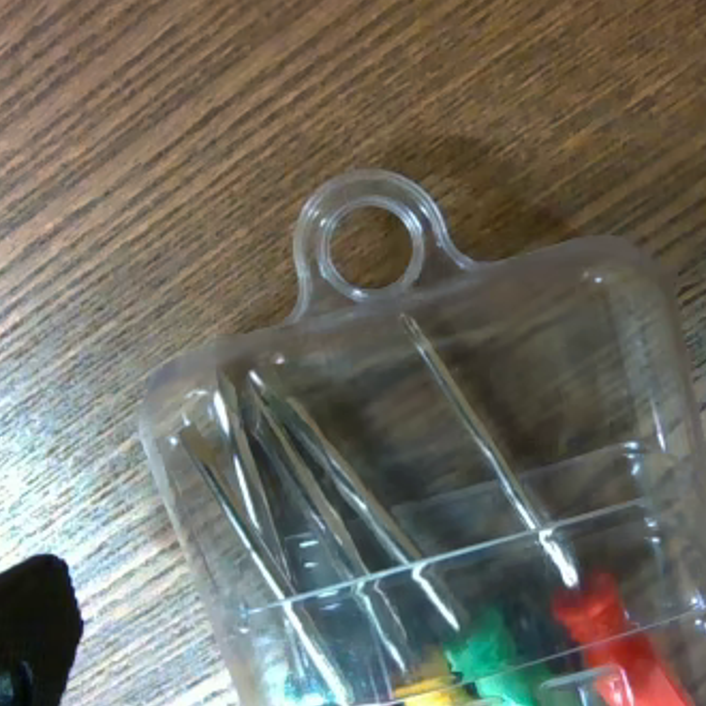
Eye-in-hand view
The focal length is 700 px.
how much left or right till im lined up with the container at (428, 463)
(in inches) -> Roughly 0.1 inches to the right for the container.
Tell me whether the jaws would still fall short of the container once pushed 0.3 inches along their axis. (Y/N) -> Y.
